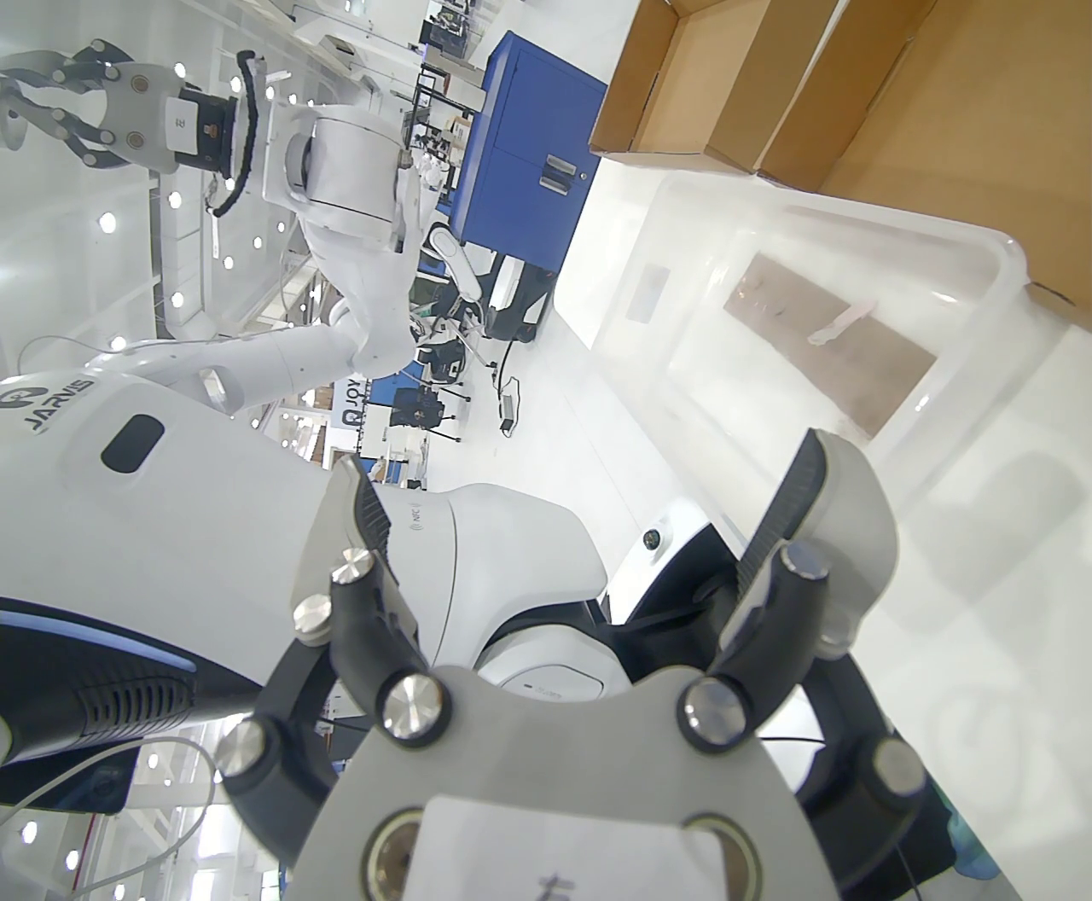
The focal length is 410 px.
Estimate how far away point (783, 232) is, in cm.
36.0
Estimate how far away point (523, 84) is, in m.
1.178
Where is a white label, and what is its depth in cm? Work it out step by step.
Pixel: (180, 113)
Endpoints: (180, 152), (181, 99)
Apparent span = sqrt((181 - 180)**2 + (152 - 99)**2) = 53 px
True span ~ 3.6 cm
Depth = focal length * true span / apparent span = 410 * 3.6 / 53 = 27.8 cm
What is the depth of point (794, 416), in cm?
32.6
